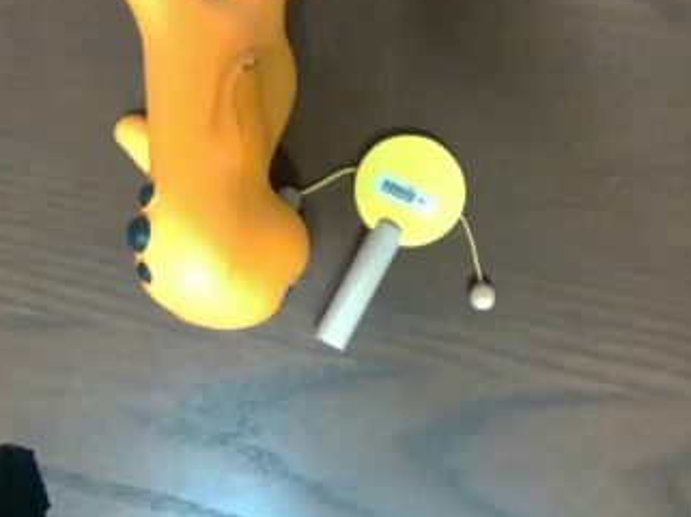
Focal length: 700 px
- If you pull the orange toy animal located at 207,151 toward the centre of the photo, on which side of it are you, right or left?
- right
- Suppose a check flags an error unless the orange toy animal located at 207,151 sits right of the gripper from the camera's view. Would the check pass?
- no
